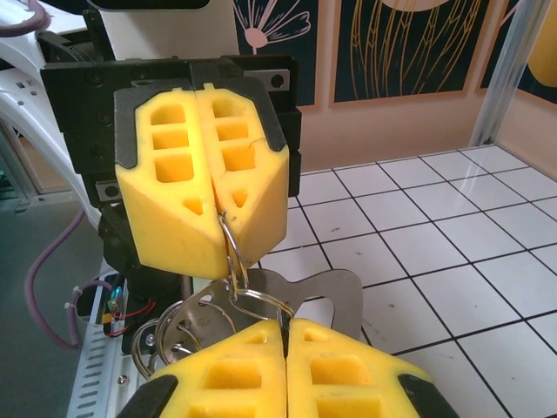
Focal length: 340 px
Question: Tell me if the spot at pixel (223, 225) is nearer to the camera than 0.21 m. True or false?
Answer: true

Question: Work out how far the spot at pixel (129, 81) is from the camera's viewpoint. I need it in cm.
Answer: 12.9 cm

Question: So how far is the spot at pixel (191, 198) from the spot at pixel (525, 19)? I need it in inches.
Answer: 34.6 in

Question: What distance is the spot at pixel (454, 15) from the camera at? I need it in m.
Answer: 0.668 m

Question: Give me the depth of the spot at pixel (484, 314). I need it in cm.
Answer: 43.2 cm

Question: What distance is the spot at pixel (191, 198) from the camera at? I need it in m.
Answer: 0.091 m

